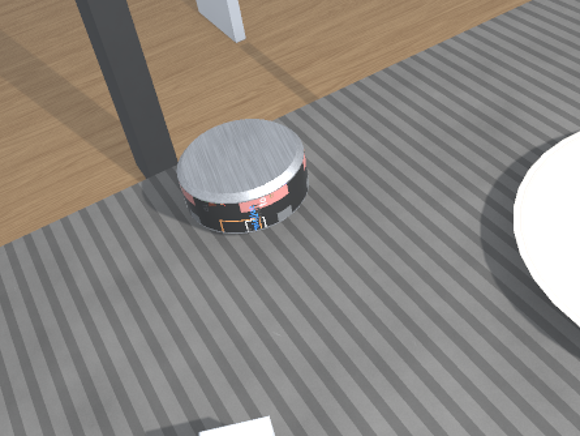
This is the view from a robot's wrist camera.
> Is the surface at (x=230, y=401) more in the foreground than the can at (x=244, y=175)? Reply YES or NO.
YES.
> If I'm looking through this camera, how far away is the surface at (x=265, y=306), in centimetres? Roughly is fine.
Around 41 cm.
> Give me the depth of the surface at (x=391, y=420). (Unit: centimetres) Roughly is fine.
Around 34 cm.
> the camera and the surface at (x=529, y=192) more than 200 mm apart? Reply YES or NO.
YES.
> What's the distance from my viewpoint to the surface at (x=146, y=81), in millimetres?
Around 1682 mm.
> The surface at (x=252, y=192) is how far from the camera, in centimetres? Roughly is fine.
Around 43 cm.
